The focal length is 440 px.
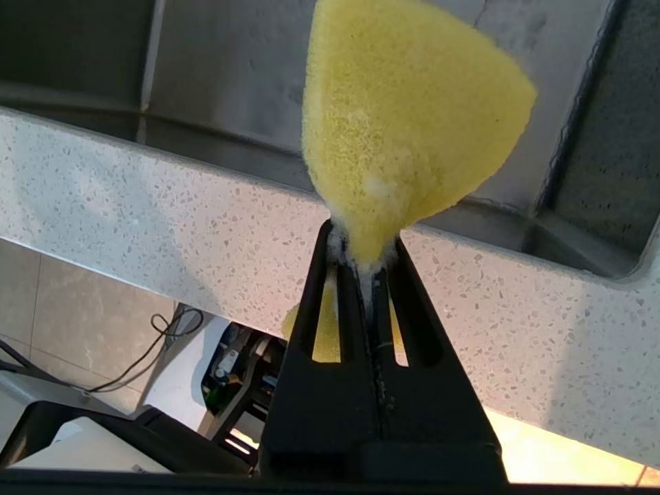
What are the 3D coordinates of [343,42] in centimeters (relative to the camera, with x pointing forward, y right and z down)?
(9.3, 0.3, -4.3)

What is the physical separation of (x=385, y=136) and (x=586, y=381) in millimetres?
258

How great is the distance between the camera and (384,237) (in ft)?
0.320

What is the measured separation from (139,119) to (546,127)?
0.456 metres

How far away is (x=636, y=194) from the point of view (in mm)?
298

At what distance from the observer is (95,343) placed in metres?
1.433

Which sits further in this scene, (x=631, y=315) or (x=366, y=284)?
(x=631, y=315)

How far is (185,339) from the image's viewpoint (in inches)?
42.32

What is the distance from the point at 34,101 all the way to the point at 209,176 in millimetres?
225

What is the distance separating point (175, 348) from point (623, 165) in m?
1.016

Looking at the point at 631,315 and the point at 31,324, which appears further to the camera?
the point at 31,324

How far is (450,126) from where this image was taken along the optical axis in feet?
0.319

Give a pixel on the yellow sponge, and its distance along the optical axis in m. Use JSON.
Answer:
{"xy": [407, 117], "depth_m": 0.094}

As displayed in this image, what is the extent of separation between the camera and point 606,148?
36.4 cm

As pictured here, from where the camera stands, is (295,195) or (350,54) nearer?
(350,54)

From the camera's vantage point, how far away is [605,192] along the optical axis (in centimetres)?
34.4

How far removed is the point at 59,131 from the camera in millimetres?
324

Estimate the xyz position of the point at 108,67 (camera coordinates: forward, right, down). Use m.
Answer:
(0.467, -0.240, -0.195)
